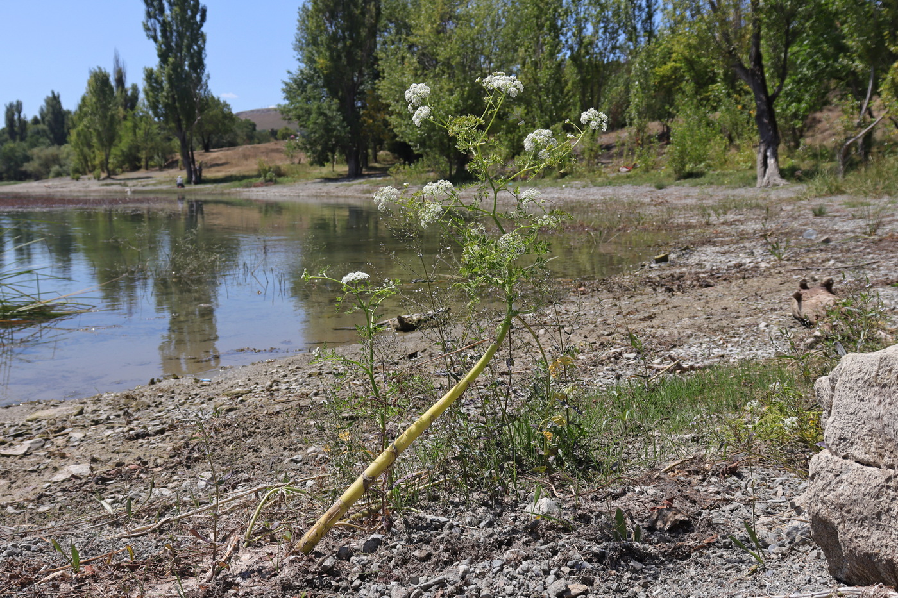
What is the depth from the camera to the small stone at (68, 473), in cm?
442.6
